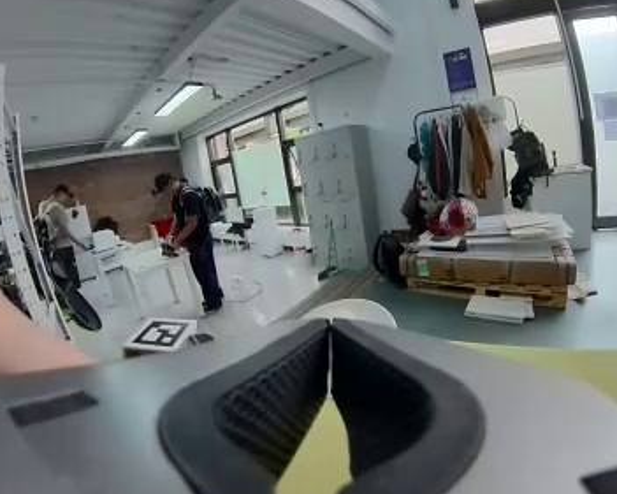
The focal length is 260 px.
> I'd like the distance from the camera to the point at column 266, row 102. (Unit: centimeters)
426.2 centimeters
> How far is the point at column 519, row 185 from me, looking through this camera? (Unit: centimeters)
196.6 centimeters
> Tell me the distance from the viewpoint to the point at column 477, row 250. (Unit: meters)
1.740 meters
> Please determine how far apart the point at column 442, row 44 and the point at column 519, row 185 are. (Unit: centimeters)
174.9 centimeters
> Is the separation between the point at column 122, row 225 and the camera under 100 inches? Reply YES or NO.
NO
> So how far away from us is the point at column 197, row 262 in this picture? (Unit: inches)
113.7 inches
